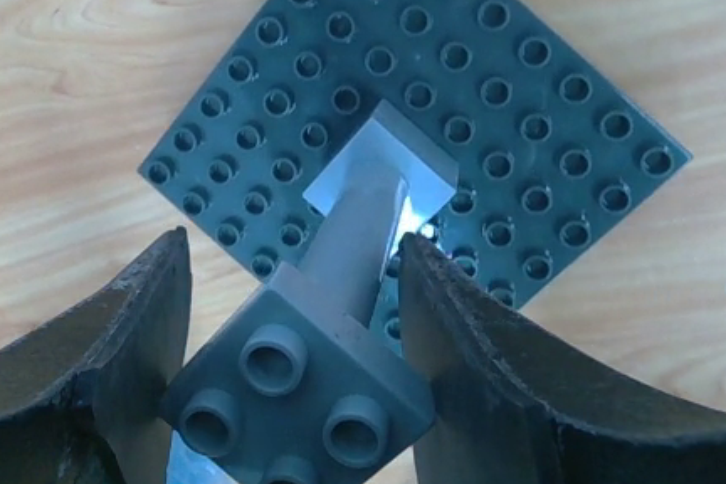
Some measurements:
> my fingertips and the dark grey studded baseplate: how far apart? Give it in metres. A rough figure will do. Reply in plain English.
Straight-line range from the fingertips to the dark grey studded baseplate: 0.11 m.
